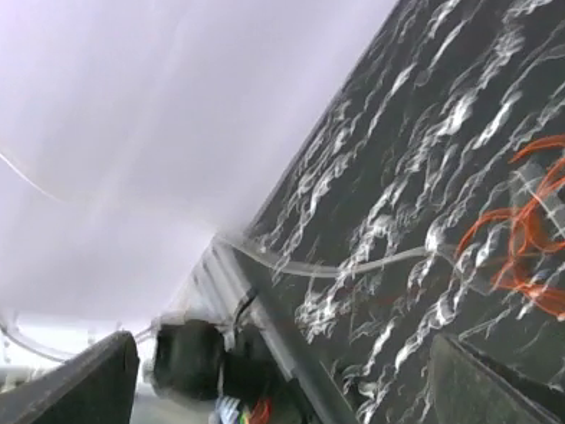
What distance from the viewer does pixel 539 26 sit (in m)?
0.559

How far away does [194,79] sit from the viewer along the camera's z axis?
79.6 cm

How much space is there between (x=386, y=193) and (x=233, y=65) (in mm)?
309

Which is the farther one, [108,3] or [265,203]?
[265,203]

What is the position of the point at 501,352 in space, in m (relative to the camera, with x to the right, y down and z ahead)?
(0.177, 0.114, 0.443)

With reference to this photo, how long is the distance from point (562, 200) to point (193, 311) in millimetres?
590

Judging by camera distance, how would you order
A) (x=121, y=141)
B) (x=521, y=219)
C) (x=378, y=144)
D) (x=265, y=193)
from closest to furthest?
(x=521, y=219)
(x=378, y=144)
(x=121, y=141)
(x=265, y=193)

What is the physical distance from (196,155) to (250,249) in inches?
6.31

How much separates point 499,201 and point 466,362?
0.426 m

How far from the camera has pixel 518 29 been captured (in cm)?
58.0

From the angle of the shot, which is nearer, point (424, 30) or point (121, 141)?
point (424, 30)

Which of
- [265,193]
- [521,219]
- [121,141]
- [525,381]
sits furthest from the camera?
[265,193]

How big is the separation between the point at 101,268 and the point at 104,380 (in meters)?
0.798

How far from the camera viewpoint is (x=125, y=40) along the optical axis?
2.447ft

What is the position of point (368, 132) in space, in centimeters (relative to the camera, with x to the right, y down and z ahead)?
(10.7, -9.7, 71.2)

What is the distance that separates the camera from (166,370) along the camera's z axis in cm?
56.5

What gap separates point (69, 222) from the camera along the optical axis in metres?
0.824

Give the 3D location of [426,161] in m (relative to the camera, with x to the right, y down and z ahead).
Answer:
(0.154, -0.053, 0.608)

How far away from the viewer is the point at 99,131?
78.3cm

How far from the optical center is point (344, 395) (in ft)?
1.836

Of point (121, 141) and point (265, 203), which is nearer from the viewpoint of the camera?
point (121, 141)

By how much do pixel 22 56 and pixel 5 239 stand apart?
257 mm

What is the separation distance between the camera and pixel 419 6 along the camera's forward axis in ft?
2.421
